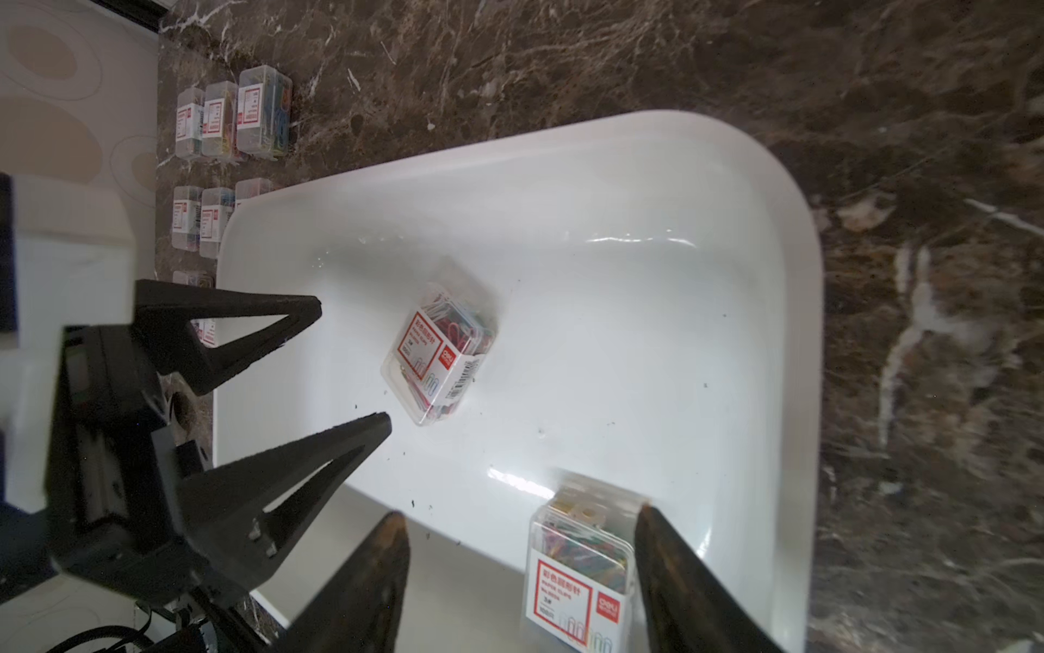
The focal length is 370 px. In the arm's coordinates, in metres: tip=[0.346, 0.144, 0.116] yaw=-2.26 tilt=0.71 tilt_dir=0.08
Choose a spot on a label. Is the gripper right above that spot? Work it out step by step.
Label: at (571, 606)
Going straight down, the gripper lands at: (627, 440)
Offset right in the picture ≈ -0.020 m
Offset up in the picture ≈ -0.071 m
Picture right, in the arm's axes = (cos(yaw), sin(yaw)) = (cos(-2.26), sin(-2.26)) = (-0.636, -0.772)
Picture up, in the arm's axes = (-sin(yaw), cos(yaw)) = (0.772, -0.636)
Move = offset right * picture right + offset up * picture up = -0.020 * (-0.636, -0.772) + (-0.071) * (0.772, -0.636) = (-0.042, 0.061) m
New position = tip + move = (0.346, 0.144) + (-0.042, 0.061) = (0.304, 0.205) m
Distance to move = sqrt((-0.042)^2 + 0.061^2) = 0.074 m
Lined up (within 0.02 m)? 0.074 >= 0.02, so no
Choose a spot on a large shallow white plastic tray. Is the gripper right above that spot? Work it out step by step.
Large shallow white plastic tray: at (632, 229)
Going straight down, the gripper lands at: (627, 440)
Offset right in the picture ≈ 0.004 m
Offset up in the picture ≈ 0.097 m
Picture right, in the arm's axes = (cos(yaw), sin(yaw)) = (cos(-2.26), sin(-2.26)) = (-0.636, -0.772)
Picture up, in the arm's axes = (-sin(yaw), cos(yaw)) = (0.772, -0.636)
Move = offset right * picture right + offset up * picture up = 0.004 * (-0.636, -0.772) + 0.097 * (0.772, -0.636) = (0.072, -0.065) m
New position = tip + move = (0.346, 0.144) + (0.072, -0.065) = (0.418, 0.079) m
Distance to move = sqrt(0.072^2 + (-0.065)^2) = 0.097 m
Lined up (within 0.02 m)? 0.097 >= 0.02, so no
